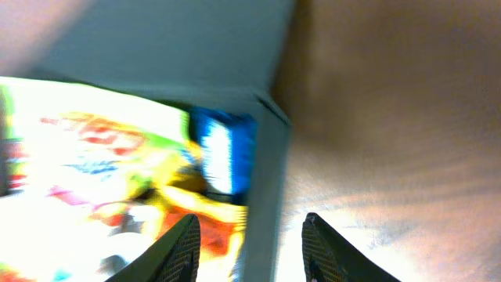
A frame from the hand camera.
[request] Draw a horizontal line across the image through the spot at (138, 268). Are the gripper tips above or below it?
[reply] Above
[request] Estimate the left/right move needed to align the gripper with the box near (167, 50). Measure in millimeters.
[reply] Left: 80 millimeters
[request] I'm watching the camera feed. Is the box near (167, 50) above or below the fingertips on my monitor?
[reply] Above
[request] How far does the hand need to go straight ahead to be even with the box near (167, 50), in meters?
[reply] 0.189 meters
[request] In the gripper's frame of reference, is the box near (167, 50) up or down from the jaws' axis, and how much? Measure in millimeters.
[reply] Up: 48 millimeters
